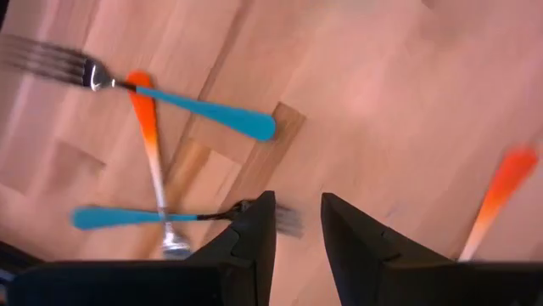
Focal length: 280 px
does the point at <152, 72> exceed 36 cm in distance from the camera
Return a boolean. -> false
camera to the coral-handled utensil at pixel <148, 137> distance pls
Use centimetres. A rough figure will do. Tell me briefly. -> The camera is separated from the coral-handled utensil at pixel <148, 137> by 19 cm.
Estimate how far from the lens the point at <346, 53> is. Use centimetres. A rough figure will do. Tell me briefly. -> The point at <346, 53> is at a depth of 17 cm.
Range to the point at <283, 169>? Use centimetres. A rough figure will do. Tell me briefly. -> The range from the camera to the point at <283, 169> is 19 cm.
